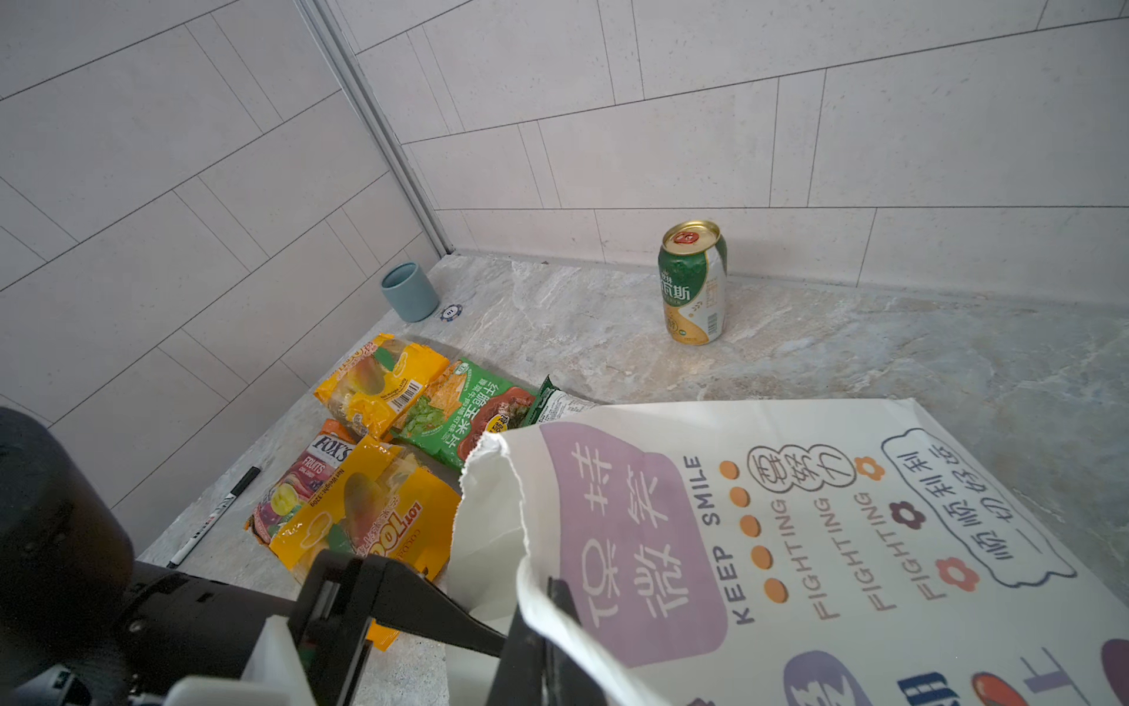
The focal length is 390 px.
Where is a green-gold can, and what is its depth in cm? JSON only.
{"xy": [691, 256], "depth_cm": 37.6}
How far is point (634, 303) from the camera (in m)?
0.535
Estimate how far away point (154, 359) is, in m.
0.576
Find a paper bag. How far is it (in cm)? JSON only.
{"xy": [790, 552], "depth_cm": 15.6}
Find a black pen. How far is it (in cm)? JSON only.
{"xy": [249, 476], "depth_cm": 57.0}
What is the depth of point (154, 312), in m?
0.564
